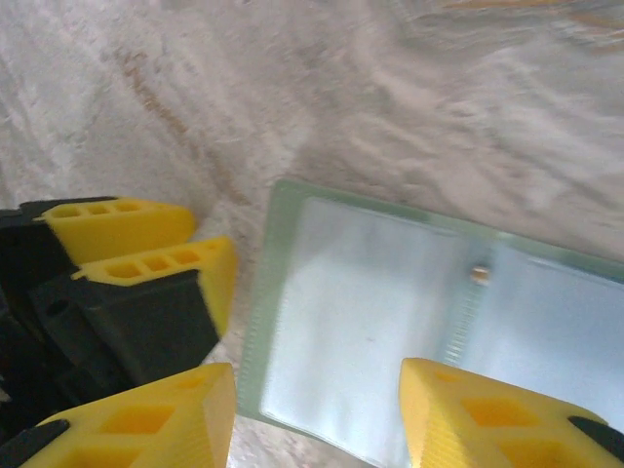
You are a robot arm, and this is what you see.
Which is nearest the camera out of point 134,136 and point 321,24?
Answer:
The nearer one is point 321,24.
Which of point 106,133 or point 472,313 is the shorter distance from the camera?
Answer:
Point 472,313 is nearer.
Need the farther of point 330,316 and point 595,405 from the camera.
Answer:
That would be point 330,316.
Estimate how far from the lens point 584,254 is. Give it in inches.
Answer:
It's roughly 4.5 inches from the lens.
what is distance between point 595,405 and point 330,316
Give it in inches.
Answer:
Looks like 3.7 inches.
